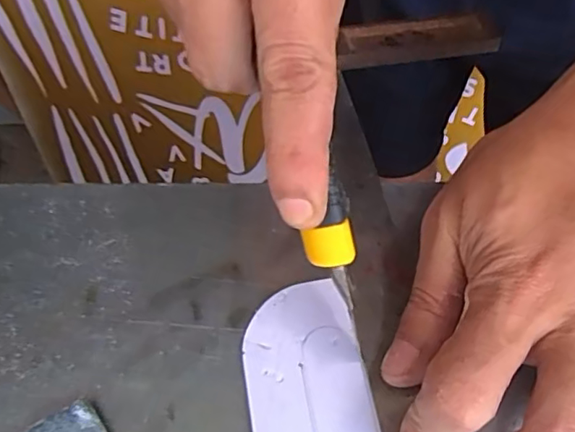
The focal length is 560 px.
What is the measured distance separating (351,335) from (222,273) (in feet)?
0.193

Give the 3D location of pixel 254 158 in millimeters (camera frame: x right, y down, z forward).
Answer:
(-55, -97, 1025)

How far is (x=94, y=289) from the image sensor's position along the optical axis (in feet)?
0.754

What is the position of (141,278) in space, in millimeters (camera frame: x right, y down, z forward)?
(-58, 26, 230)

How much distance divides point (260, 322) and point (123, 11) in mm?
790

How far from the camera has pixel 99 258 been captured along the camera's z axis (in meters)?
0.238

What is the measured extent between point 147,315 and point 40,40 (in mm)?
820

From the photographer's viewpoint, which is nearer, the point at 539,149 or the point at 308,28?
the point at 308,28

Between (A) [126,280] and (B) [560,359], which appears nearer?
(B) [560,359]

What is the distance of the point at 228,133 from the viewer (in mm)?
986

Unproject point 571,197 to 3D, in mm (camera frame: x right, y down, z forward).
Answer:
(91, -6, 174)

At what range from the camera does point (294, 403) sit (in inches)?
7.49

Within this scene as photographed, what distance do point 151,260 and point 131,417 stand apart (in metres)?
0.064

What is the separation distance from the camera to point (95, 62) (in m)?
0.929

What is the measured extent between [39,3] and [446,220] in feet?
2.819

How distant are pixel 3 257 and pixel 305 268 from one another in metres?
0.126

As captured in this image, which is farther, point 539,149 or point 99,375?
point 99,375

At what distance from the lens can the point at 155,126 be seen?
3.235 ft

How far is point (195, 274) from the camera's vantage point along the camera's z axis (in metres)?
0.228

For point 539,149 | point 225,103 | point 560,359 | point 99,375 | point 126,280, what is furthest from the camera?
point 225,103

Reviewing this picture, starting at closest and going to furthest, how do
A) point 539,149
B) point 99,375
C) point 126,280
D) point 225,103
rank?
point 539,149 → point 99,375 → point 126,280 → point 225,103

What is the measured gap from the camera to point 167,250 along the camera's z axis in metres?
0.236

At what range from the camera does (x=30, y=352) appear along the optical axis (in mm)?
218
